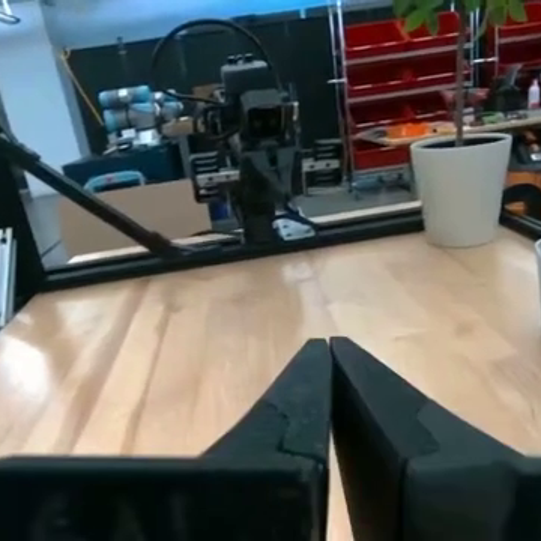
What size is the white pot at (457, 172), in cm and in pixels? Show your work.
Real span ~ 13.2 cm
Edge pixels: (460, 148), (460, 247)
Apparent span = 247 - 148 = 99 px
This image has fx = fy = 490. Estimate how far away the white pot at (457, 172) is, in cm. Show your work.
Depth = focal length * real span / apparent span = 490 * 13.2 / 99 = 65.3 cm
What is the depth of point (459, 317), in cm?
48.3
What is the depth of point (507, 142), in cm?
63.7
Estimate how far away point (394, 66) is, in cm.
401.5
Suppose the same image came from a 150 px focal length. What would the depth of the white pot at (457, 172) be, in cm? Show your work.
Depth = focal length * real span / apparent span = 150 * 13.2 / 99 = 20.0 cm
